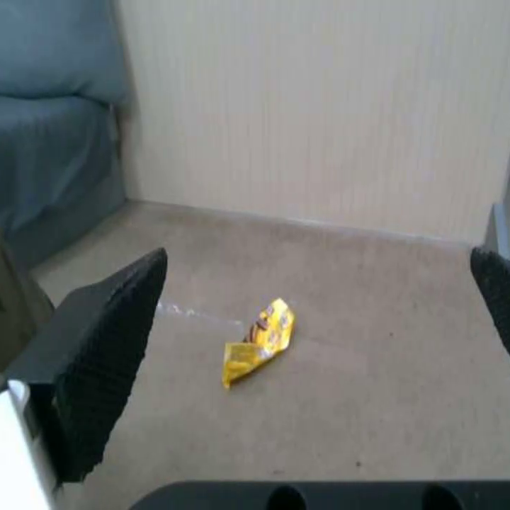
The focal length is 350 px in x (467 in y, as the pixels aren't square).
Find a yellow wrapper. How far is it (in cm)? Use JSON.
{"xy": [267, 338], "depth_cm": 70.2}
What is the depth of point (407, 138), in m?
0.969
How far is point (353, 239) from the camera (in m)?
1.070
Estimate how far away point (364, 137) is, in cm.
100.1
